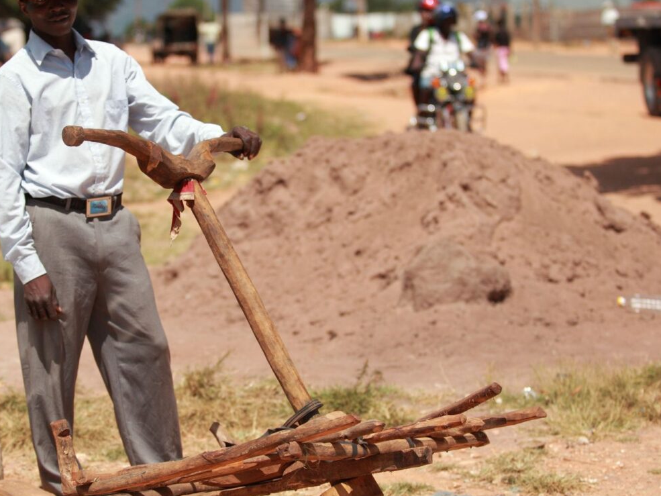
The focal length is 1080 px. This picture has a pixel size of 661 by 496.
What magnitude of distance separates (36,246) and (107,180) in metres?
0.32

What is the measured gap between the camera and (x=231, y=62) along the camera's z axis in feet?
131

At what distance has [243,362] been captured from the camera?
19.7 ft

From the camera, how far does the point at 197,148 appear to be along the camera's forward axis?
11.0 ft

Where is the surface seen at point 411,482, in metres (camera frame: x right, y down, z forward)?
(0.32, 0.93, 4.26)

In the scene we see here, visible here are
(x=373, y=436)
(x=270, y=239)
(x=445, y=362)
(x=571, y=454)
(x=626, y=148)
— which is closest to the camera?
(x=373, y=436)

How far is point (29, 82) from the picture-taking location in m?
3.51

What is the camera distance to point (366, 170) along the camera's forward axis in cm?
762

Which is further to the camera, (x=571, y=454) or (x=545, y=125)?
(x=545, y=125)

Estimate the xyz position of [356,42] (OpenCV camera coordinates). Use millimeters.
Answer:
(1439, -11631, 61350)

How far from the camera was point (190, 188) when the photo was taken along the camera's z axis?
3.29 metres

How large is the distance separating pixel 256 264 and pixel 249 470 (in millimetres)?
4346

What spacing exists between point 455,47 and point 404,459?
8238 millimetres

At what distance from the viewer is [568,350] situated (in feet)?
19.4

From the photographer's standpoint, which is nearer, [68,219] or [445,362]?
[68,219]

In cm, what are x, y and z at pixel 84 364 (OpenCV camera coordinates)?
(-139, 66, 605)

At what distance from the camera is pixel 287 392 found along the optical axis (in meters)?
3.03

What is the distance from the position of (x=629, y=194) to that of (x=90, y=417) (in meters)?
7.48

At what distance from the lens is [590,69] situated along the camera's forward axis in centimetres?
3001

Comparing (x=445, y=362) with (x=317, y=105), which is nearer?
(x=445, y=362)

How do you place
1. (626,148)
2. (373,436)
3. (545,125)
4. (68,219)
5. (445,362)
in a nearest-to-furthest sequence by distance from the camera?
(373,436), (68,219), (445,362), (626,148), (545,125)

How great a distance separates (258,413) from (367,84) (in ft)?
72.5

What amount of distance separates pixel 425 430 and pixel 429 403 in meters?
2.28
